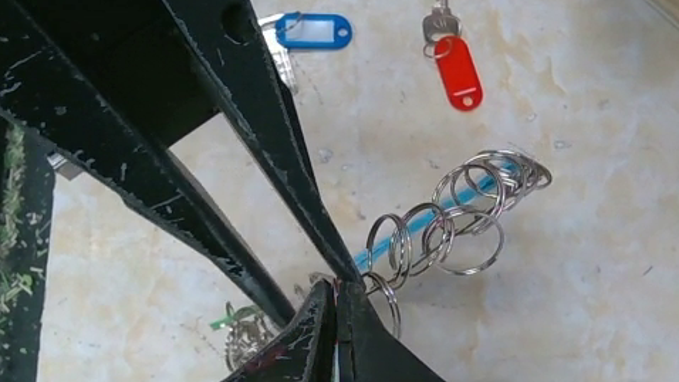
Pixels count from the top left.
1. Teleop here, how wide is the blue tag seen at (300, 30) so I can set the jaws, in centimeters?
2.3 centimeters.
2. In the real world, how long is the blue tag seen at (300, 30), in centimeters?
4.7 centimeters.
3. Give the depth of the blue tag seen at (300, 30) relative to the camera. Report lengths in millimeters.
347 millimeters.
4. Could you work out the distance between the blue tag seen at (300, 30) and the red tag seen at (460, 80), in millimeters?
105 millimeters.
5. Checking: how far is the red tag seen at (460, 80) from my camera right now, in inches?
13.6 inches.
